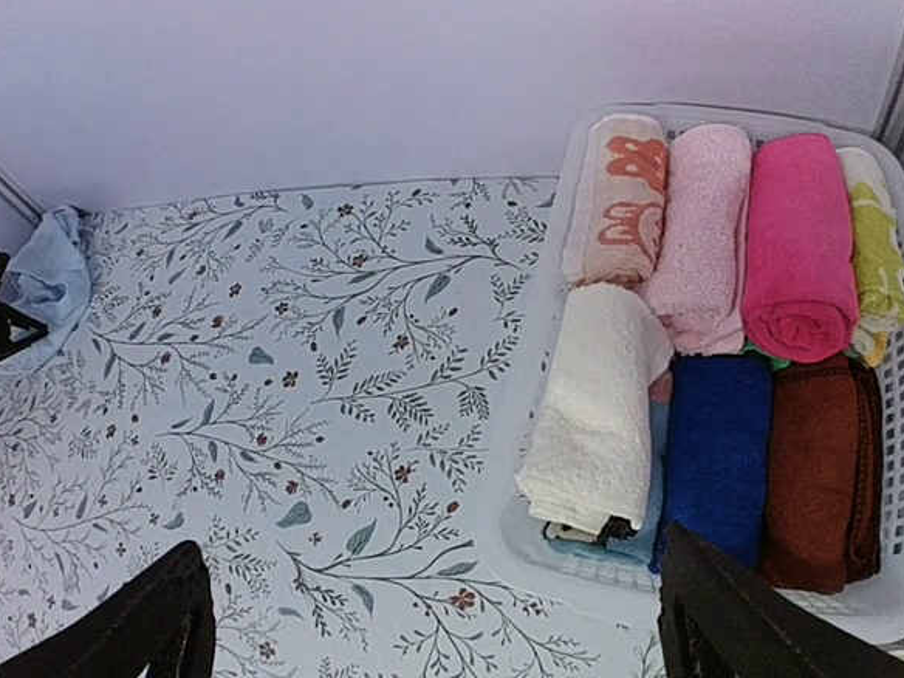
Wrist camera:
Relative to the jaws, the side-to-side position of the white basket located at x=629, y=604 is 9.4 cm to the right.
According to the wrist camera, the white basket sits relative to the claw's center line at 13.2 cm down.
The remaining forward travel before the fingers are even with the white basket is 6.7 cm.
